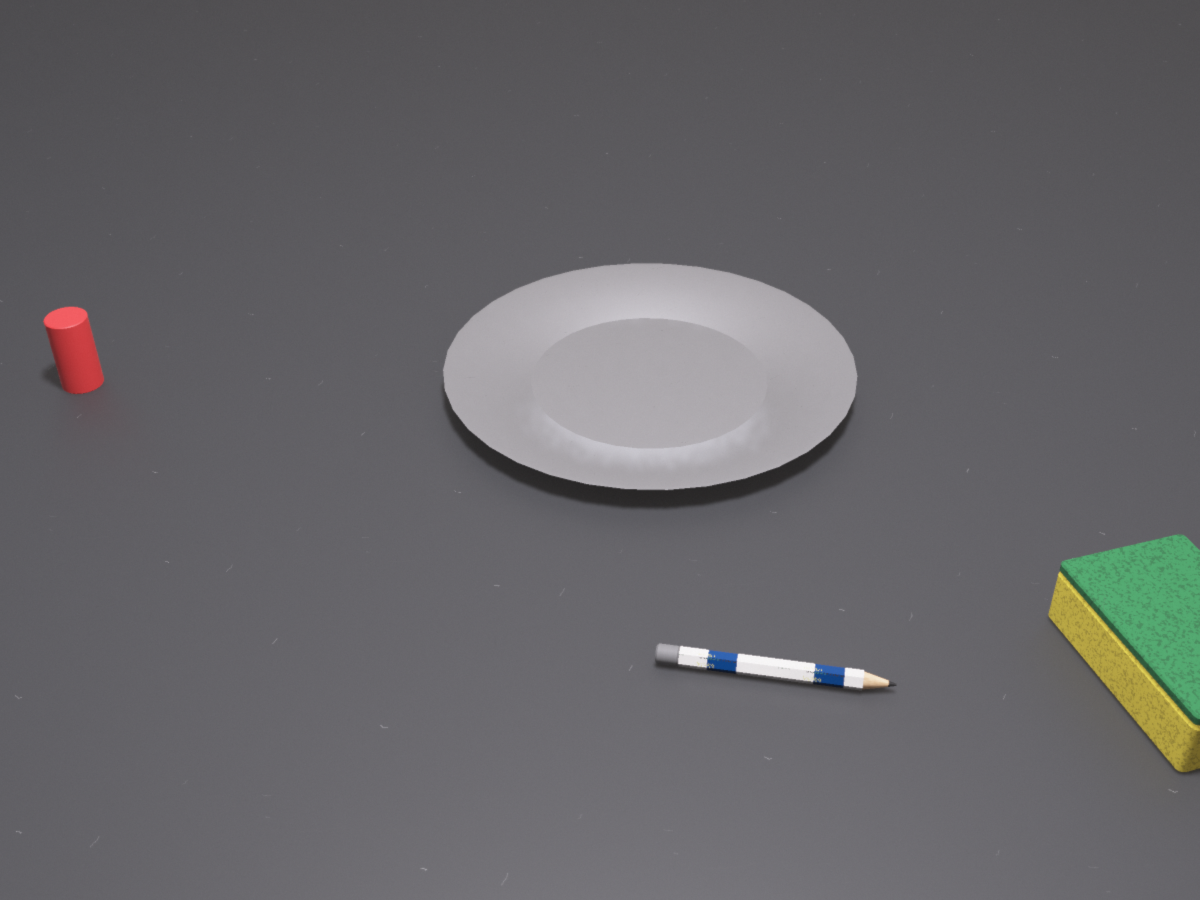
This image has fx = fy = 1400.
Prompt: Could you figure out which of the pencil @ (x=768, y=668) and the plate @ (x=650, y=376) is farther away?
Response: the plate

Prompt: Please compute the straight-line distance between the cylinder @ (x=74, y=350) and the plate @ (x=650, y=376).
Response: approx. 36.7 cm

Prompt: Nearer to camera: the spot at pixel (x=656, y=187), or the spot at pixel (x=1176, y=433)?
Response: the spot at pixel (x=1176, y=433)

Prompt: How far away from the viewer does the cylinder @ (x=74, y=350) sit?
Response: approx. 88.6 cm

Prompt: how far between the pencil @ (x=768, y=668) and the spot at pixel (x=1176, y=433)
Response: approx. 34.2 cm

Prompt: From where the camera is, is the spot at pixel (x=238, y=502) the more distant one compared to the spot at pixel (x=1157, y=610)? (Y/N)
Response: Y

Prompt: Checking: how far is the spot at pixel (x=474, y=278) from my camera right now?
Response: approx. 102.3 cm

